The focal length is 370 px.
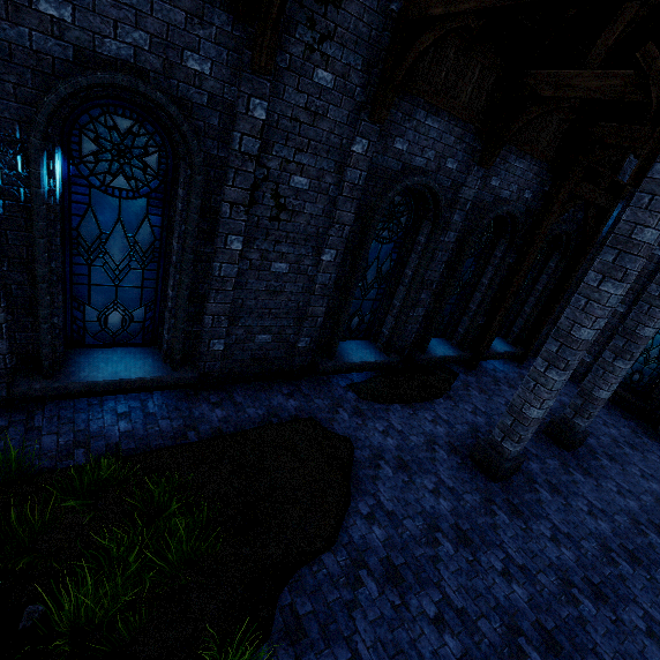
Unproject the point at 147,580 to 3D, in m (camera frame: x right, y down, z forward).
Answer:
(-1.91, 2.63, 3.91)

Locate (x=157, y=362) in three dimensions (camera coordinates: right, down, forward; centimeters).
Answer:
(-297, 57, 645)

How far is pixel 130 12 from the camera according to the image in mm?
4185

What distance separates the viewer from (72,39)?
4079mm

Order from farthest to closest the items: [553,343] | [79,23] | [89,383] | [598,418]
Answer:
[598,418], [553,343], [89,383], [79,23]

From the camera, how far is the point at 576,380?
1294 cm

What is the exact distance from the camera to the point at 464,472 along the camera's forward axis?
7.09 m

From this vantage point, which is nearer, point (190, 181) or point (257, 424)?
point (190, 181)

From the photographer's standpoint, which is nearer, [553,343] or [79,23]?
[79,23]

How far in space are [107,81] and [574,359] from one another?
753 centimetres

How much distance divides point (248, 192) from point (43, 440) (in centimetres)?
462

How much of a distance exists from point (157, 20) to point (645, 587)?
34.7 feet

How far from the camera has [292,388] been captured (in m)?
8.00

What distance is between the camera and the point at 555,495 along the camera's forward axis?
7215 mm

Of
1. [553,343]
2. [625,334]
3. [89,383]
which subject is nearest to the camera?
[89,383]

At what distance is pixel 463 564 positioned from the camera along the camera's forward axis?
5.30 metres

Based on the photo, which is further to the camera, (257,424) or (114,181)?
(257,424)

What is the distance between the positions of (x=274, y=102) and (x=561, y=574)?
8301 mm

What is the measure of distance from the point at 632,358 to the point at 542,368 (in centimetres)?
320

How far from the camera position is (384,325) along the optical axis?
29.9 feet

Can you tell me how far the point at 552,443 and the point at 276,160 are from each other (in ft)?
29.1

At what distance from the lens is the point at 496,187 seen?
8.48 meters

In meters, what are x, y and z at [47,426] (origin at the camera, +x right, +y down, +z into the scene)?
(-4.12, 1.41, 5.50)
